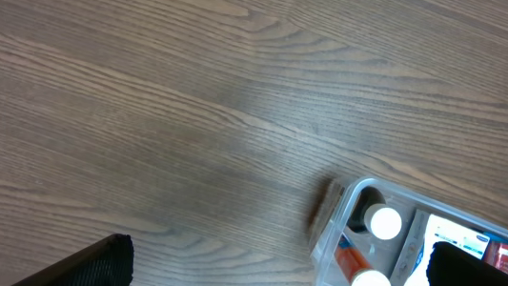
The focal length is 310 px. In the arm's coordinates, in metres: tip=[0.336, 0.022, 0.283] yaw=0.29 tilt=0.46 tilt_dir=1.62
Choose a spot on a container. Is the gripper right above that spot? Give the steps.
Container: pixel (380, 251)
Going straight down, the gripper lands at: (251, 168)
Gap right in the image ≈ 0.167 m
Gap up in the image ≈ -0.108 m
Image right, in the arm's axes = (cos(yaw), sin(yaw)) = (cos(0.29), sin(0.29)) = (0.958, 0.286)
Image up, in the arm's axes = (-sin(yaw), cos(yaw)) = (-0.286, 0.958)
Move = gap right * image right + gap up * image up = 0.167 * (0.958, 0.286) + (-0.108) * (-0.286, 0.958) = (0.191, -0.056) m
Target = tip + move = (0.336, 0.022) + (0.191, -0.056) = (0.527, -0.034) m
Distance to move = sqrt(0.191^2 + (-0.056)^2) = 0.199 m
Lined up (within 0.02 m)? 0.199 >= 0.02, so no
